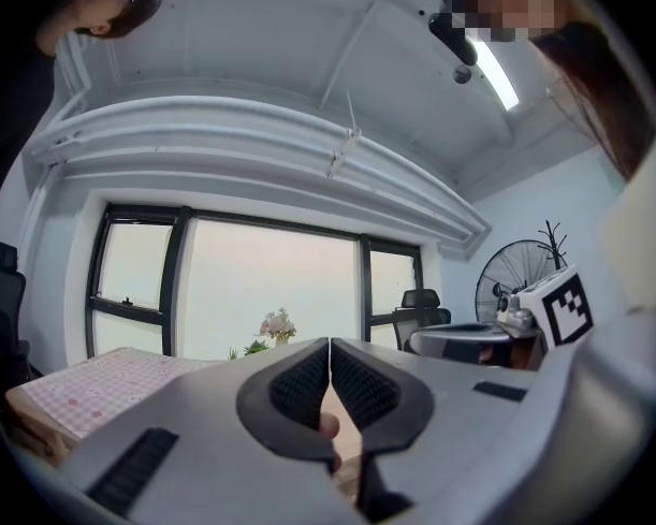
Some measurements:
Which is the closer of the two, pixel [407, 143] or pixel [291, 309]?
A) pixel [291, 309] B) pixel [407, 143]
A) pixel [291, 309]
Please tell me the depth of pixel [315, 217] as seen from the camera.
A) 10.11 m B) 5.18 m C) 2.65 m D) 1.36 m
D) 1.36 m
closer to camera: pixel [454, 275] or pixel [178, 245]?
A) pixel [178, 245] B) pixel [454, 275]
A) pixel [178, 245]
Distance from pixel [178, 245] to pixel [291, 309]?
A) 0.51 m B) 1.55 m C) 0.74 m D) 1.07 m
D) 1.07 m
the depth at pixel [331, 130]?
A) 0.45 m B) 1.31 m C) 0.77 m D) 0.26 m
C) 0.77 m
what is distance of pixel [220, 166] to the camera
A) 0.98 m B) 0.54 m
A) 0.98 m
